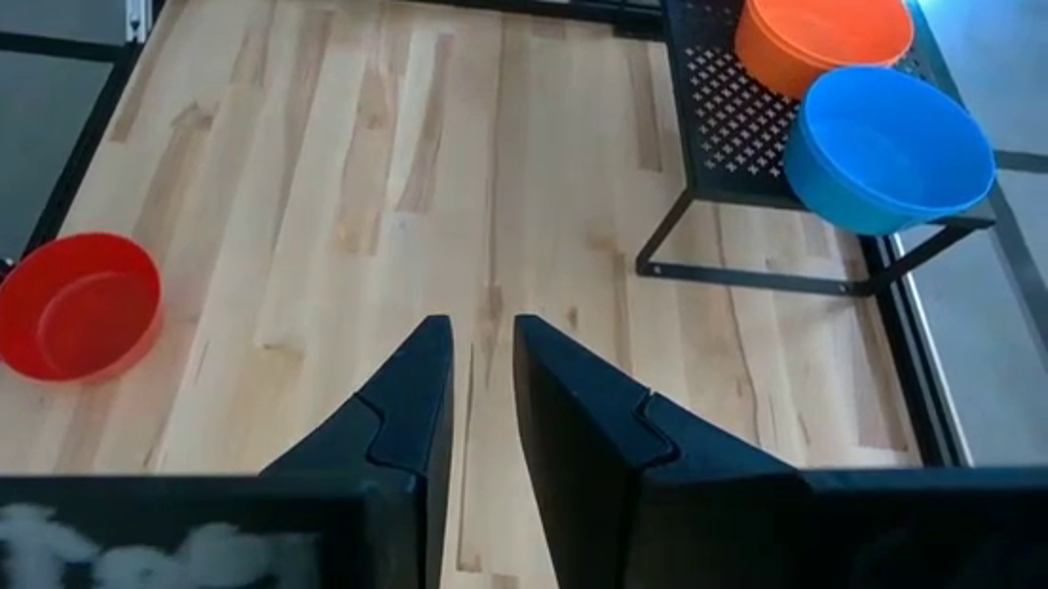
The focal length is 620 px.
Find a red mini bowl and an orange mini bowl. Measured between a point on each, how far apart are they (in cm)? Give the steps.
Red mini bowl: at (74, 314), depth ≈ 48.8 cm
Orange mini bowl: at (826, 19), depth ≈ 48.0 cm
Offset across the image ≈ 63.6 cm
Depth offset = 48.8 − 48.0 = 0.8 cm
Total distance = √(offset across the image² + depth offset²) = √(63.6² + 0.8²) = 63.6 cm
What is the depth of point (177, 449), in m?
0.45
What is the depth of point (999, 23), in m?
2.10
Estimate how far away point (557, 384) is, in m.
0.08
